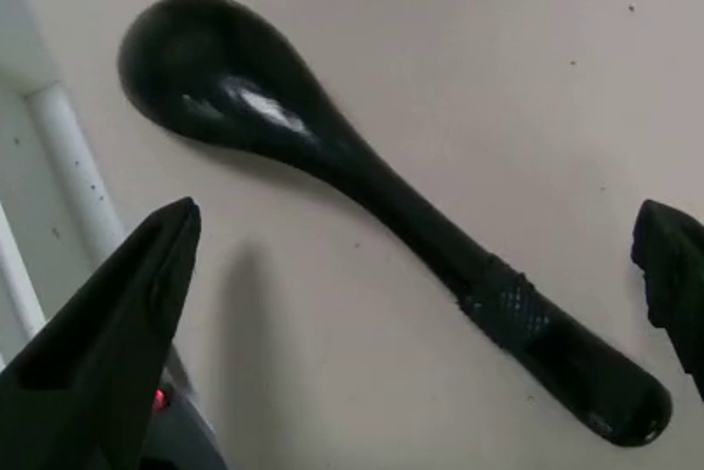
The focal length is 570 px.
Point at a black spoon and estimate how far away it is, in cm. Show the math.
Pixel: (221, 83)
Opposite edges: (137, 20), (668, 393)
Span in pixels = √((668 − 137)² + (393 − 20)²) = 649 px
Actual span ≈ 15.3 cm
Depth = focal length × actual span ÷ span in pixels = 570 × 15.3 ÷ 649 = 13.4 cm
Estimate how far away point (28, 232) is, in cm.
46.3
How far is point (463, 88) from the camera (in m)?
0.15
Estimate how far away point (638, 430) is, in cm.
12.4
